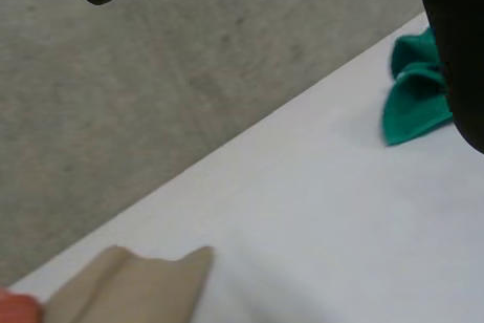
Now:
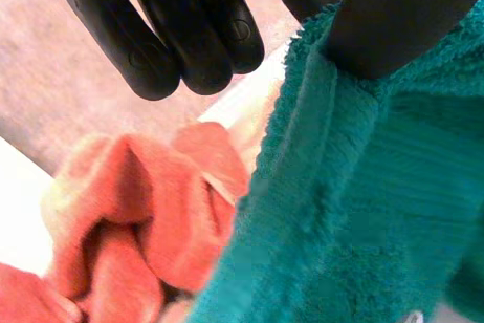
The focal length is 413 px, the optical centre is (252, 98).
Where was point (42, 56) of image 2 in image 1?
out of view
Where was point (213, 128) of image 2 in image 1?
[21, 307]
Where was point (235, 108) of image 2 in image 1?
[74, 266]
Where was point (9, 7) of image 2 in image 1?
out of view
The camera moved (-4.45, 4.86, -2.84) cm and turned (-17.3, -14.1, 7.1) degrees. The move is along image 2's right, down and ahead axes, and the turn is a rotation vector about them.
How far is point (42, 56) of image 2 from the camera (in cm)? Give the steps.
Match in image 1: out of view, so can't triangulate
Depth: about 62.4 cm
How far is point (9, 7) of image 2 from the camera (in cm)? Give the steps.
Match in image 1: out of view, so can't triangulate
Depth: about 59.4 cm
